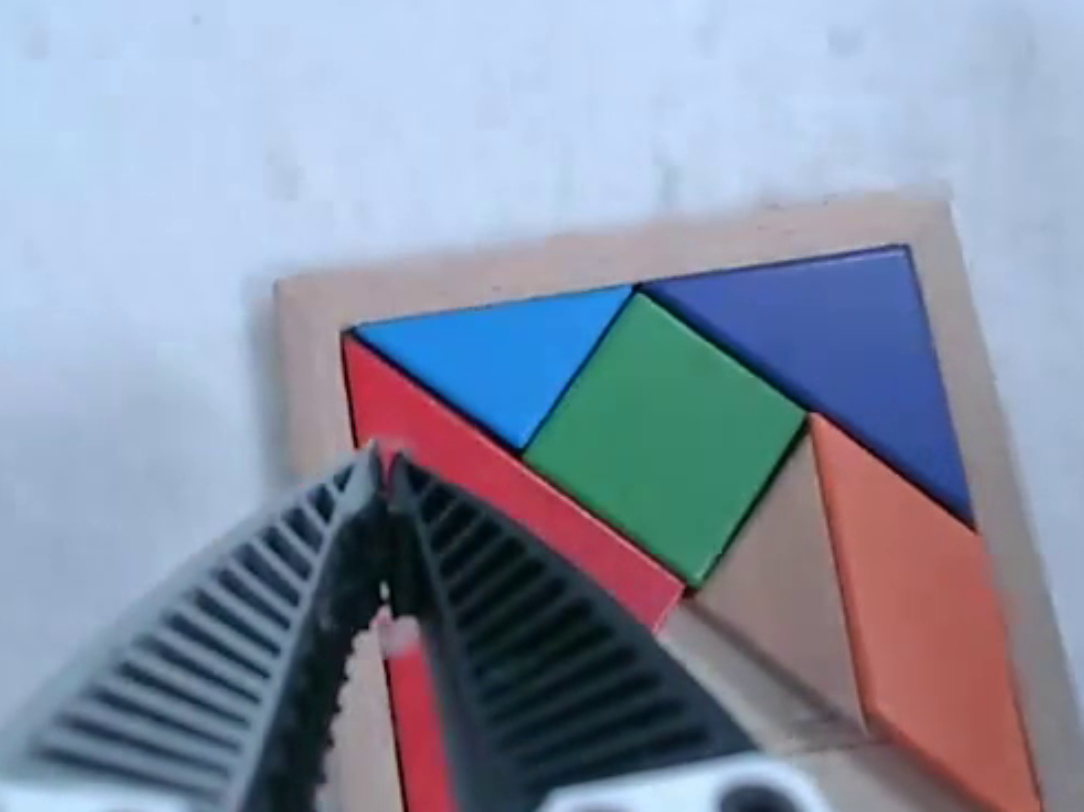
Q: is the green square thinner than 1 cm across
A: no
